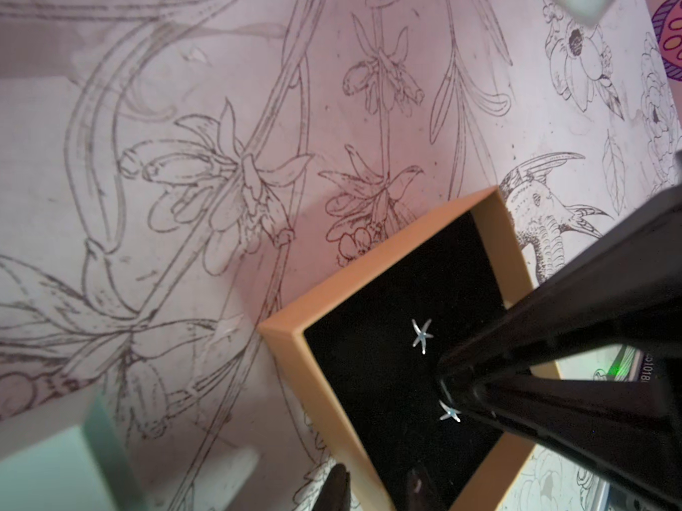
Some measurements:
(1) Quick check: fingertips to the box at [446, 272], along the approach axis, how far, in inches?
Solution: That'd be 2.2in.
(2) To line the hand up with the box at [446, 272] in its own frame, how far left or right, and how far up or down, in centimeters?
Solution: You'd move 2.6cm right and 3.7cm up.
